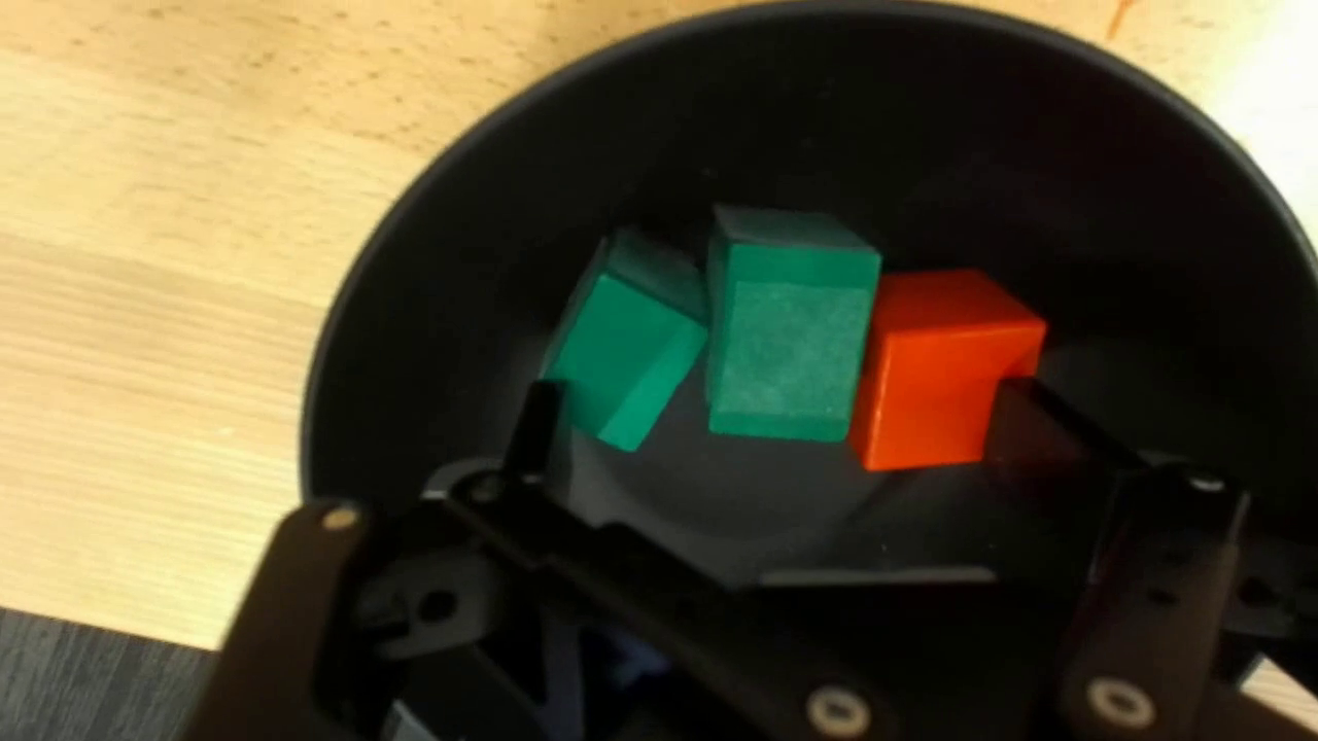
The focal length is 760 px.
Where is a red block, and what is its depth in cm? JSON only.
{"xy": [937, 385], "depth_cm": 15.2}
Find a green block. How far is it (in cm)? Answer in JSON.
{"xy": [628, 351], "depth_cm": 14.6}
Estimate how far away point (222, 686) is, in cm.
7.7
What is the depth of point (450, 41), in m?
0.169
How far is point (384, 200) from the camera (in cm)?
18.4
